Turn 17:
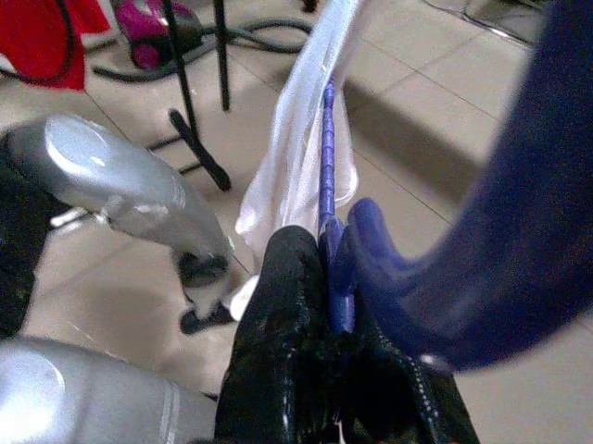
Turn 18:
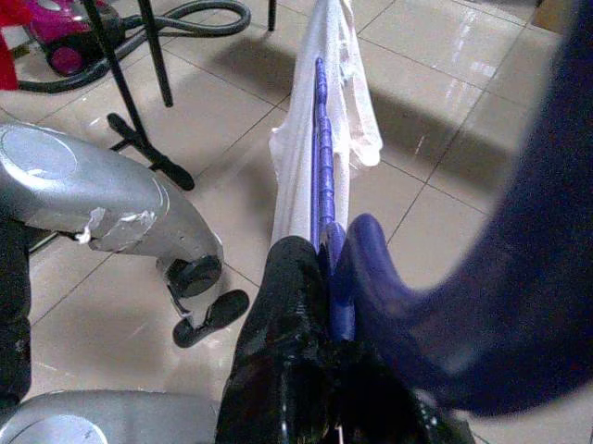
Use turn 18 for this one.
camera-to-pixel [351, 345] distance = 67 mm
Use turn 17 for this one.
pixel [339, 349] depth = 63 mm
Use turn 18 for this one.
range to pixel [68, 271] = 944 mm
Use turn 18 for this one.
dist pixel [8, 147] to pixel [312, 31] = 267 mm
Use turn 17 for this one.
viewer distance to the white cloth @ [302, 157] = 148 mm
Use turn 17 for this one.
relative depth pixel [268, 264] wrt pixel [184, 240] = -440 mm
